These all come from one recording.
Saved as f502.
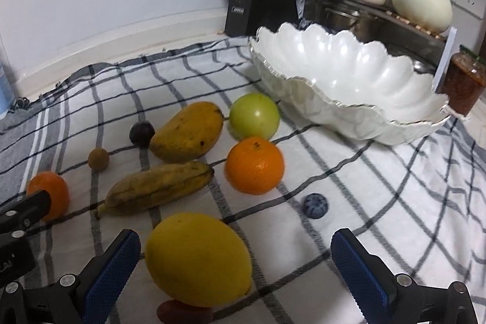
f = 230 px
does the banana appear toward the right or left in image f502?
left
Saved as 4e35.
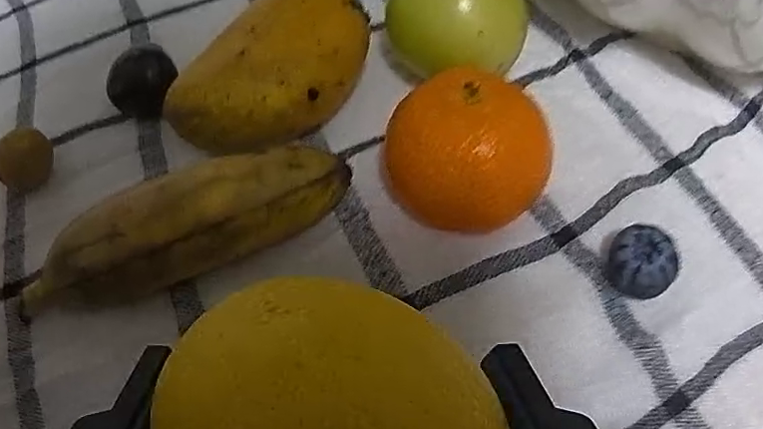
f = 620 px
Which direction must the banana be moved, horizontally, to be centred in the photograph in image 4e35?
right
